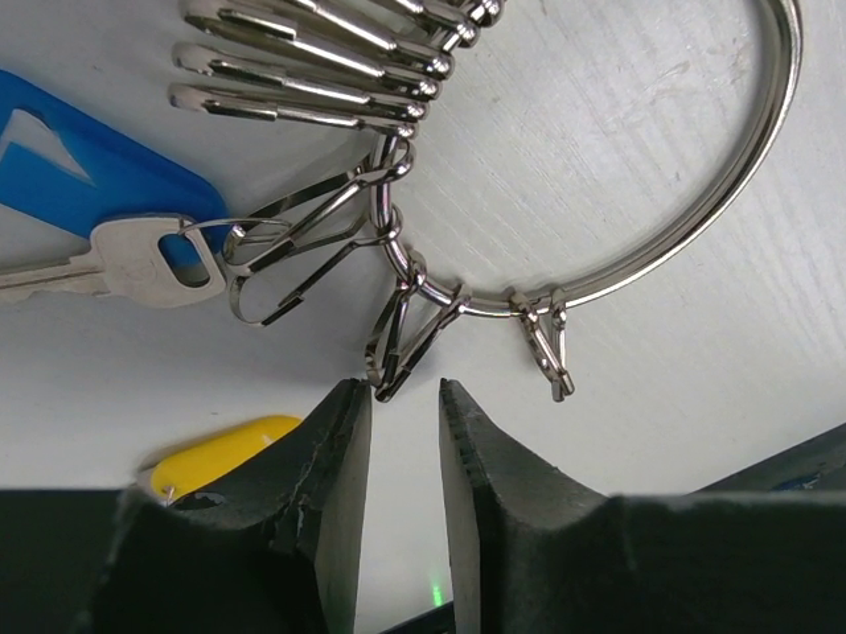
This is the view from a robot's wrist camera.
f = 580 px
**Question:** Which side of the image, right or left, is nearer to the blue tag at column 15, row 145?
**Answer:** Left

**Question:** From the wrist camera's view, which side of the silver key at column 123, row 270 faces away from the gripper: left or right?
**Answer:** Left

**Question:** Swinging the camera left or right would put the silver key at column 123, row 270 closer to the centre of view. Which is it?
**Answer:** Left

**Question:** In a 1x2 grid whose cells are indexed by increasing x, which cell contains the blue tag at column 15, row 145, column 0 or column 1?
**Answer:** Column 0

